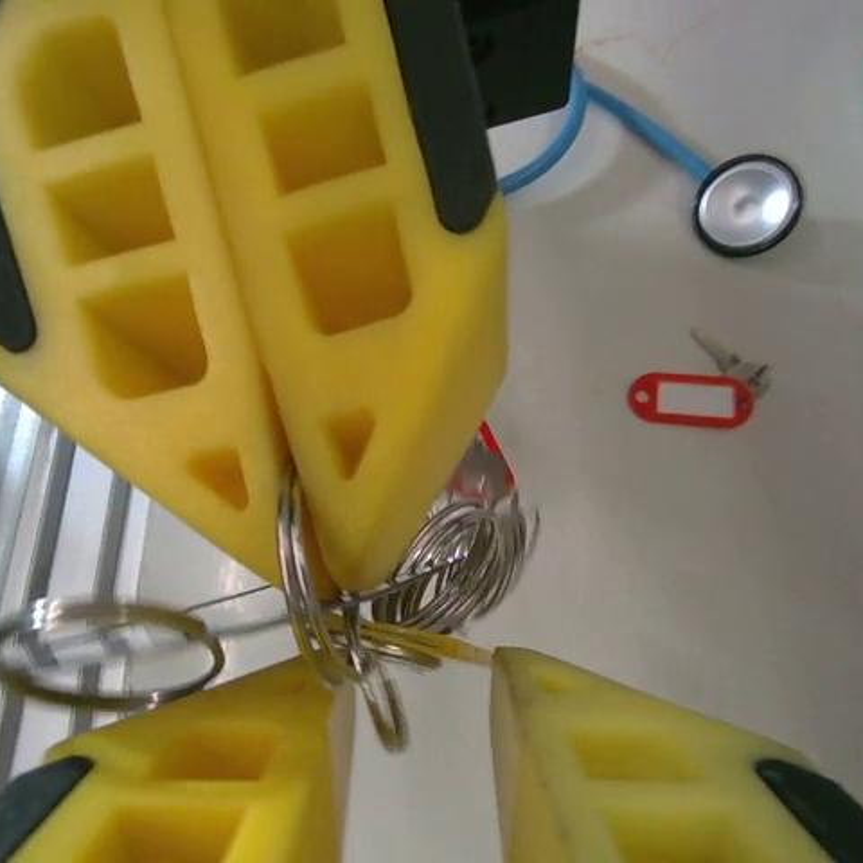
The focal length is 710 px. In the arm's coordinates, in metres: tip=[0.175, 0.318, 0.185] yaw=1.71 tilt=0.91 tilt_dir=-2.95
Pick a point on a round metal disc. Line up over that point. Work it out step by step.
Round metal disc: pixel (750, 198)
Going straight down, the gripper lands at: (453, 732)
Offset right in the picture ≈ 0.138 m
Offset up in the picture ≈ 0.218 m
Picture right, in the arm's axes = (cos(yaw), sin(yaw)) = (cos(1.71), sin(1.71)) = (-0.139, 0.990)
Picture up, in the arm's axes = (-sin(yaw), cos(yaw)) = (-0.990, -0.139)
Move = offset right * picture right + offset up * picture up = 0.138 * (-0.139, 0.990) + 0.218 * (-0.990, -0.139) = (-0.235, 0.106) m
New position = tip + move = (0.175, 0.318) + (-0.235, 0.106) = (-0.060, 0.424) m
Length of the move = sqrt((-0.235)^2 + 0.106^2) = 0.258 m
Lined up to begin with (within 0.02 m)? 0.258 >= 0.02, so no
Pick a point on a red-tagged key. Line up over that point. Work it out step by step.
Red-tagged key: pixel (678, 400)
Going straight down, the gripper lands at: (453, 732)
Offset right in the picture ≈ 0.095 m
Offset up in the picture ≈ 0.126 m
Picture right, in the arm's axes = (cos(yaw), sin(yaw)) = (cos(1.71), sin(1.71)) = (-0.139, 0.990)
Picture up, in the arm's axes = (-sin(yaw), cos(yaw)) = (-0.990, -0.139)
Move = offset right * picture right + offset up * picture up = 0.095 * (-0.139, 0.990) + 0.126 * (-0.990, -0.139) = (-0.138, 0.077) m
New position = tip + move = (0.175, 0.318) + (-0.138, 0.077) = (0.037, 0.395) m
Length of the move = sqrt((-0.138)^2 + 0.077^2) = 0.158 m
Lined up to begin with (within 0.02 m)? 0.158 >= 0.02, so no
